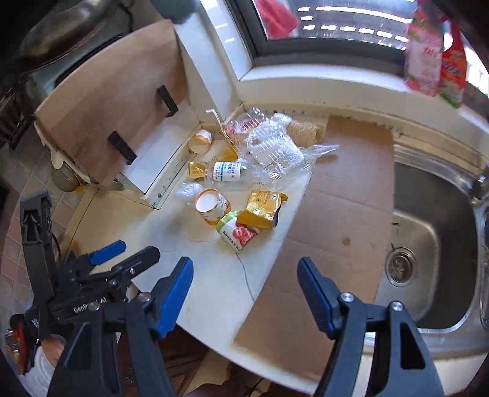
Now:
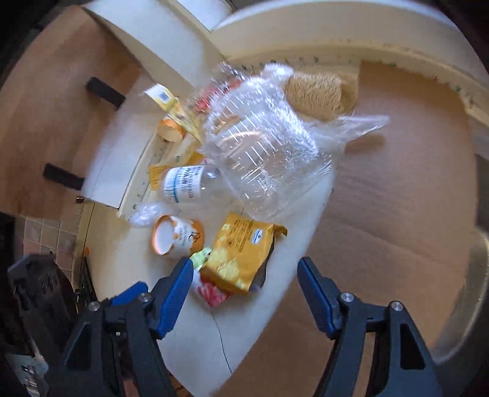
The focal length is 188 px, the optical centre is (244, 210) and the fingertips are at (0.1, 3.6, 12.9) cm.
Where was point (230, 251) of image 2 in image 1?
[259, 203]
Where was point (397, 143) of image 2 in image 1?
[346, 158]
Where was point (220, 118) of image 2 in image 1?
[255, 138]
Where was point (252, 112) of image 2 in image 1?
[272, 137]
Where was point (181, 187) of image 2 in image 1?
[227, 170]
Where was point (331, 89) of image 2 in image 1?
[311, 130]
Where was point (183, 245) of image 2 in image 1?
[221, 207]
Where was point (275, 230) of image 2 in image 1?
[281, 197]
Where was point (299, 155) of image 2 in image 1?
[295, 158]
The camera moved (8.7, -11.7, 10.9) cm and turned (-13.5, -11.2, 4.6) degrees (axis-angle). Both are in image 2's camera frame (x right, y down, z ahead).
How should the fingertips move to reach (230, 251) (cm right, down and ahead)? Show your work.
Same point in image 1: (259, 203)
Lens distortion: small
Without the rotation = (259, 203) rotated by (13.5, 11.2, -4.6) degrees = (296, 153)
Parallax in y = 153 - 251 = -98 px
Pixels from centre = 153 - 210 = -57 px
Depth = (focal length * move down - pixels from centre * move ahead) / parallax = (188 * (-11.7) - (-57) * 10.9) / (-98) = (-2199.6 - (-621.3)) / (-98) = -1578.3 / (-98) = 16.1 cm
Right of the camera = (x - centre x) * depth / focal length = (230 - 244) * 16.1 / 188 = -1.2 cm
Down from the camera = (y - centre y) * depth / focal length = (251 - 210) * 16.1 / 188 = 3.5 cm
Offset = (right, down, depth) - fingertips = (-1.2, 3.5, 16.1) - (0.1, 3.6, 12.9) = (-1.3, -0.1, 3.2) cm
If I closed now, would that point be between the fingertips? no
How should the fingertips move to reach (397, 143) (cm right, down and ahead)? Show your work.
Same point in image 1: (346, 158)
Lens distortion: large, but it has little effect on this depth
Without the rotation = (346, 158) rotated by (13.5, 11.2, -4.6) degrees = (409, 81)
Parallax in y = 81 - 143 = -62 px
Pixels from centre = 81 - 210 = -129 px
Depth = (focal length * move down - pixels from centre * move ahead) / parallax = (188 * (-11.7) - (-129) * 10.9) / (-62) = (-2199.6 - (-1406.1)) / (-62) = -793.5 / (-62) = 12.8 cm
Right of the camera: about 14.7 cm
Down from the camera: about -6.5 cm
Offset = (right, down, depth) - fingertips = (14.7, -6.5, 12.8) - (0.1, 3.6, 12.9) = (14.6, -10.1, -0.1) cm
If I closed now, would that point be between the fingertips? no
